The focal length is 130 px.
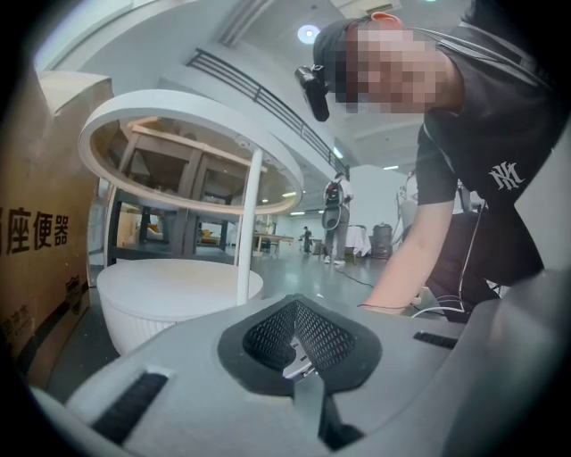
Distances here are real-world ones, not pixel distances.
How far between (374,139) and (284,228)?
21.506 ft

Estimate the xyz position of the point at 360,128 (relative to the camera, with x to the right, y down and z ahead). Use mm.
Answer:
(3096, -4393, 4621)

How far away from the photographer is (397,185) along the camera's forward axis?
4346mm

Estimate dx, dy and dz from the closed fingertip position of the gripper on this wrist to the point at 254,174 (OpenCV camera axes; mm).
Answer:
(-48, -116, 36)

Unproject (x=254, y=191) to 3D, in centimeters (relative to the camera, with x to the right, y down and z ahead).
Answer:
(-3.9, -4.2, 14.6)

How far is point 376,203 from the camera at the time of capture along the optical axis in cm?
466.4

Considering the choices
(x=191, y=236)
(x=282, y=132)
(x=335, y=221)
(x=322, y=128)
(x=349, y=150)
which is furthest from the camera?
(x=349, y=150)

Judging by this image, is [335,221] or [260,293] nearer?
[260,293]

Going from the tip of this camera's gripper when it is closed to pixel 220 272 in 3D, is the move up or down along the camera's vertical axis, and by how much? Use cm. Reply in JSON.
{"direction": "down", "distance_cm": 9.0}

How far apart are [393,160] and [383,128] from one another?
6.026 ft

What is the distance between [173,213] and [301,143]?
132.25 inches

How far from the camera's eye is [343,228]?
2124 mm

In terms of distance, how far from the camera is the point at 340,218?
2.11 m

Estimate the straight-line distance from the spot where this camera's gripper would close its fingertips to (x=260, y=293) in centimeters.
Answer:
23.6

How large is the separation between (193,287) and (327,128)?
19.407ft

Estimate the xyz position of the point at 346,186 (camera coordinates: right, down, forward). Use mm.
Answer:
(1018, -751, 2236)

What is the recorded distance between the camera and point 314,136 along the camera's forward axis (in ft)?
12.30

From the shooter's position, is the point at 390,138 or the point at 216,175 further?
the point at 390,138

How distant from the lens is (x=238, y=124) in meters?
0.12

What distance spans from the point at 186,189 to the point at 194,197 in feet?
0.17

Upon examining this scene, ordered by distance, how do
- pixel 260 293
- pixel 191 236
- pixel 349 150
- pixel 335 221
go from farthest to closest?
1. pixel 349 150
2. pixel 335 221
3. pixel 191 236
4. pixel 260 293

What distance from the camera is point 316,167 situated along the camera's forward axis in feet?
11.76

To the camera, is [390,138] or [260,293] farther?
[390,138]

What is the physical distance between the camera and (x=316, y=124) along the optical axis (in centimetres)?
378.8

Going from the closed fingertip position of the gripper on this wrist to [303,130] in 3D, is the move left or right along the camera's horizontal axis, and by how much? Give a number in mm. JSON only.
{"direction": "right", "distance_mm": 404}

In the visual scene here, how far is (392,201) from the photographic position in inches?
171.32

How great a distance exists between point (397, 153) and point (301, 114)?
5420 millimetres
